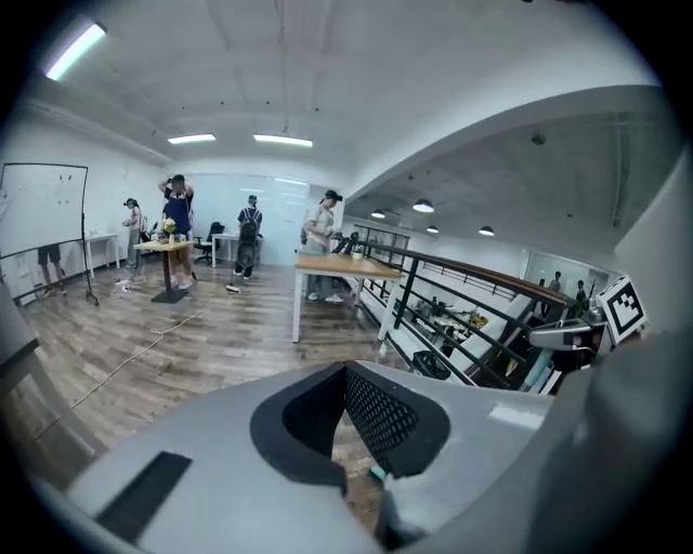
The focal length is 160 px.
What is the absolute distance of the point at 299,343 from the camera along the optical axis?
4.780ft

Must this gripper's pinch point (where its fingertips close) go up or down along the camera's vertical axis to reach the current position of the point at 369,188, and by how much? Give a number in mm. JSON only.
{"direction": "up", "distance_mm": 1975}

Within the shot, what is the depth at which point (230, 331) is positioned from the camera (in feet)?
4.514

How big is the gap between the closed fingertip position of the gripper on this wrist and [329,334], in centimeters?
167.2

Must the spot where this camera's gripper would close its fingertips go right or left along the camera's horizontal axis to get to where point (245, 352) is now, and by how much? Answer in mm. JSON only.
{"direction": "left", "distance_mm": 841}

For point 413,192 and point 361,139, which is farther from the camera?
point 413,192

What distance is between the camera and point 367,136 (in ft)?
9.940

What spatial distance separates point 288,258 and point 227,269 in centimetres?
167.9

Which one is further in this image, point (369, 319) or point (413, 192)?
point (413, 192)

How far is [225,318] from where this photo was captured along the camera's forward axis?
5.101ft

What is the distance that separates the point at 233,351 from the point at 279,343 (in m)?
0.414

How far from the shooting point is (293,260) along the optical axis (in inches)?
178.67

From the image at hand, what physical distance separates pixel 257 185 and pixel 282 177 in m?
0.707

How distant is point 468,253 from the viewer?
247.63 inches

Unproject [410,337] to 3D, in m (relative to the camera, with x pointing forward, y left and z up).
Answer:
(1.732, -0.750, -0.670)

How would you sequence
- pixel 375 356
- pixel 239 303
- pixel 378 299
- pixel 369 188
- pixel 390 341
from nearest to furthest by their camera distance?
pixel 375 356
pixel 390 341
pixel 239 303
pixel 378 299
pixel 369 188

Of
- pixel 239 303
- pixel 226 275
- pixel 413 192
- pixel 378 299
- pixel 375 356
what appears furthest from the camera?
pixel 413 192

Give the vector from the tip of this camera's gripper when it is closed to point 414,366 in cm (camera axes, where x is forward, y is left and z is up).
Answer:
(98.6, -51.4, -61.1)

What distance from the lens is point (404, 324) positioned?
170.4 cm

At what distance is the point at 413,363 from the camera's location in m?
1.112

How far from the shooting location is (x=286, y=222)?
13.865 feet

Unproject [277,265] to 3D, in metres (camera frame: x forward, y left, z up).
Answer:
(4.240, 1.813, 0.342)

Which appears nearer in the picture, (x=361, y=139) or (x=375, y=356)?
(x=375, y=356)

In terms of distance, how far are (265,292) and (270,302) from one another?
38.0cm

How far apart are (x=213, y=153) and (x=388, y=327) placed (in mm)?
5910

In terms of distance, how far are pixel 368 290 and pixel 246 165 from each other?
14.918 feet

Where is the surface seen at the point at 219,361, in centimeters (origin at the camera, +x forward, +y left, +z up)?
(100.2, 96.9, -64.8)
